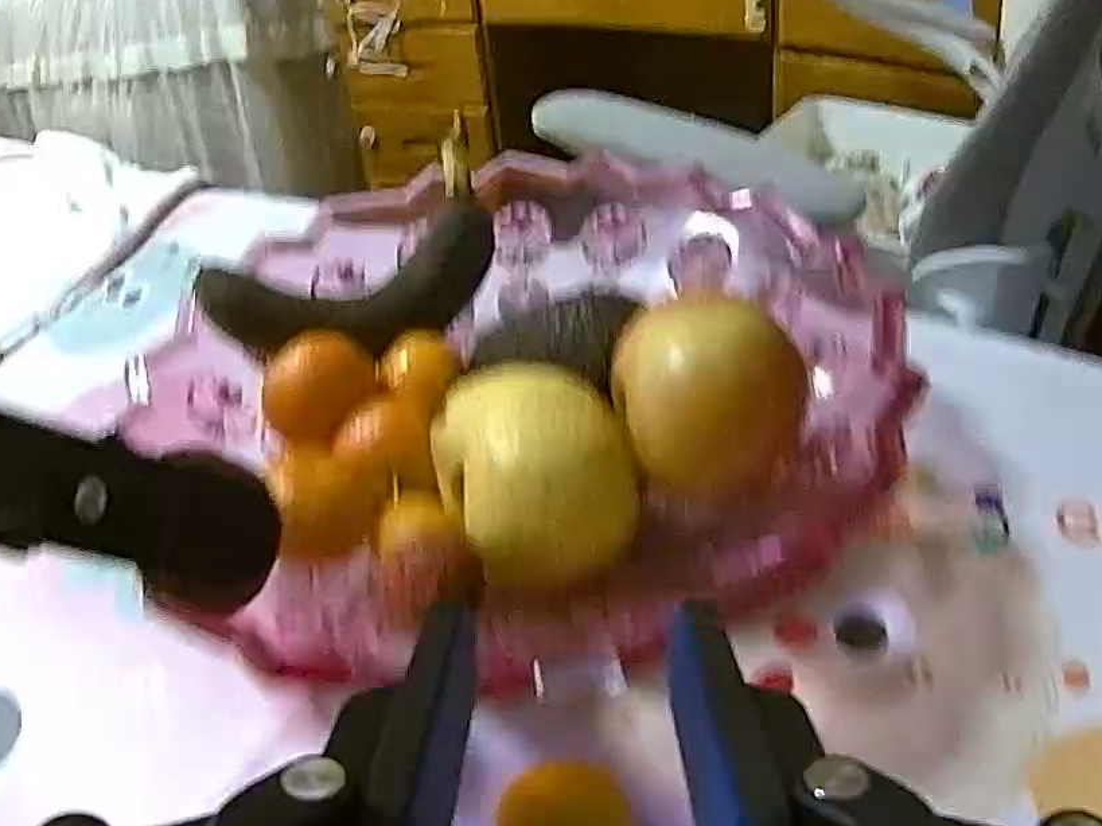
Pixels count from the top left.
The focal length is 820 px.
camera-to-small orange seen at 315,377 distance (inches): 11
